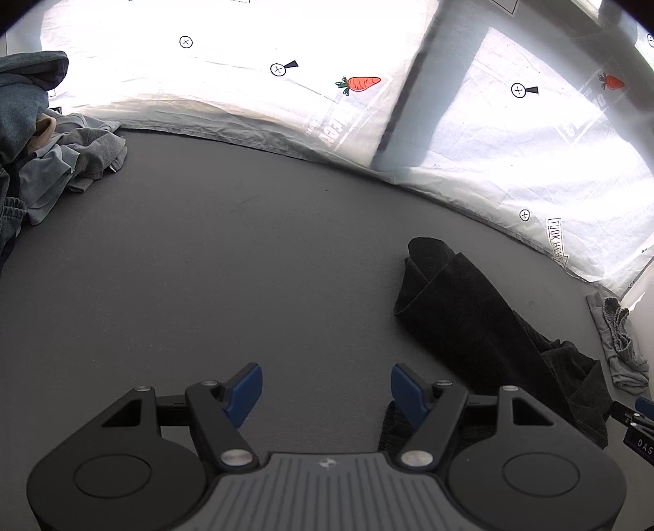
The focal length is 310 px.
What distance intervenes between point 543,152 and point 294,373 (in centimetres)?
57.4

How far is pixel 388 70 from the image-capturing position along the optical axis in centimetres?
38.0

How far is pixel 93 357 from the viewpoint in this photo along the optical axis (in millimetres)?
232

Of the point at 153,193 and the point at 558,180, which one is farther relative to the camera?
the point at 558,180

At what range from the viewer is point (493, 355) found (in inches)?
12.85

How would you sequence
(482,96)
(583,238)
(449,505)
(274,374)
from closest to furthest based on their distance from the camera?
(449,505), (274,374), (482,96), (583,238)

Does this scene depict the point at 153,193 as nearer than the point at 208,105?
Yes

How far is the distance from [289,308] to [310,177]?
265 mm

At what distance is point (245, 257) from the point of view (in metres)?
0.35

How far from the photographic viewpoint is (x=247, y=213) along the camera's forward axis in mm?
398

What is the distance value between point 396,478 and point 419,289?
32.7cm

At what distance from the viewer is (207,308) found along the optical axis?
11.82 inches

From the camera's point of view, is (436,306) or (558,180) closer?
(436,306)

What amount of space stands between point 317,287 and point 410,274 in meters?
0.12

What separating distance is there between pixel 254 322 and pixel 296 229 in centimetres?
15.5

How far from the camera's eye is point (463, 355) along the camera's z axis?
0.33 metres

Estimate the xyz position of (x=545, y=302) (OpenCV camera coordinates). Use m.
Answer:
(0.426, 0.008, 0.482)

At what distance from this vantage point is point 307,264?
14.57 inches

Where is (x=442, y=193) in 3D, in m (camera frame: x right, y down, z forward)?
(0.230, -0.205, 0.547)

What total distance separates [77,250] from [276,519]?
40.6cm

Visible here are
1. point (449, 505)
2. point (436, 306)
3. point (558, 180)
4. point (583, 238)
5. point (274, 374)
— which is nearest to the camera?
point (449, 505)

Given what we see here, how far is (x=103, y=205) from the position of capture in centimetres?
34.1

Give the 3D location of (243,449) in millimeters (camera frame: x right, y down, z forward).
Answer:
(-20, 36, 65)
